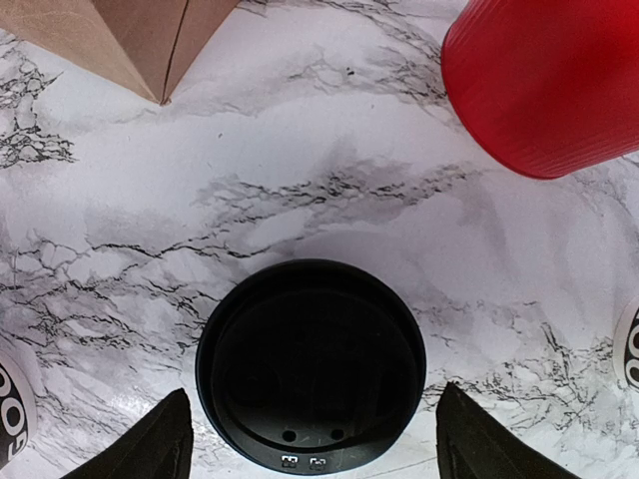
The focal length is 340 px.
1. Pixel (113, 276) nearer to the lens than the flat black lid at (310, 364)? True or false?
false
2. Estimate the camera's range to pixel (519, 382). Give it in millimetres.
approx. 145 millimetres
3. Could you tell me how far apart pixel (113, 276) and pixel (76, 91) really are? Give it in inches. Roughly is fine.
approx. 4 inches
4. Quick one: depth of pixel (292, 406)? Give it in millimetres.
approx. 97 millimetres
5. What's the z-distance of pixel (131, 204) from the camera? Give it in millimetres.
approx. 142 millimetres
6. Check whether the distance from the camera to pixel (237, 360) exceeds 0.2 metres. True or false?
false
